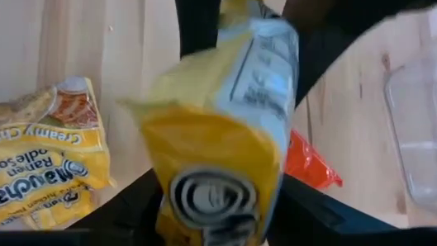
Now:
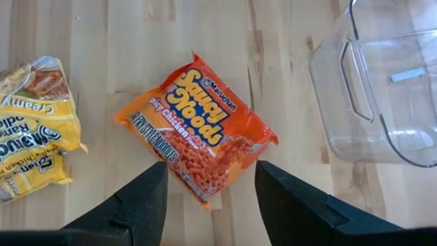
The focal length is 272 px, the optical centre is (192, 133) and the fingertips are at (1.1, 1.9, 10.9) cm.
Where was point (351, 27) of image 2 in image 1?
out of view
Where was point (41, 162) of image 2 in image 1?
[66, 197]
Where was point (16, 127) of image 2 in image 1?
[39, 161]
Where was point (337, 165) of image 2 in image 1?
[417, 216]
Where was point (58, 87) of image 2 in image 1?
[86, 114]
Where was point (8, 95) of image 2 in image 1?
[32, 124]
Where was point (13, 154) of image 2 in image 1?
[36, 191]
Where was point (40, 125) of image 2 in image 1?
[65, 159]
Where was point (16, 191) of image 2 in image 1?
[39, 226]
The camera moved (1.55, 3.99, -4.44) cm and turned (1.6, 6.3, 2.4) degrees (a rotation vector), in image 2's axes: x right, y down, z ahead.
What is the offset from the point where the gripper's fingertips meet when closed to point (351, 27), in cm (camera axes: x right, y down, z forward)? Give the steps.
Same point in image 1: out of view, so can't triangulate
Depth ~ 23.6 cm
Right of the camera = (x - centre x) * depth / focal length = (351 - 192) * 23.6 / 272 = 13.8 cm
Down from the camera = (y - centre y) * depth / focal length = (27 - 133) * 23.6 / 272 = -9.2 cm
Offset = (right, down, depth) - fingertips = (13.8, -9.2, 23.6) - (1.1, 1.9, 10.9) = (12.7, -11.1, 12.7) cm
Would the fingertips close on that exact spot? no
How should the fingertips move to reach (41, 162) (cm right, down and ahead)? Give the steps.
Same point in image 1: (66, 197)
Lens distortion: small
With the camera's turn undone = (66, 197) rotated by (-1.6, -6.3, -2.4) degrees = (30, 215)
Parallax in y = 215 - 162 = 53 px
Pixels from centre = 215 - 133 = 82 px
Depth = (focal length * move down - pixels from centre * move ahead) / parallax = (272 * 3.99 - 82 * (-4.44)) / 53 = (1085.28 - (-364.08)) / 53 = 1449.36 / 53 = 27.3 cm
Right of the camera ~ -15.3 cm
Down from the camera ~ 3.0 cm
Offset = (right, down, depth) - fingertips = (-15.3, 3.0, 27.3) - (1.1, 1.9, 10.9) = (-16.4, 1.1, 16.4) cm
Would the fingertips close on that exact spot? no
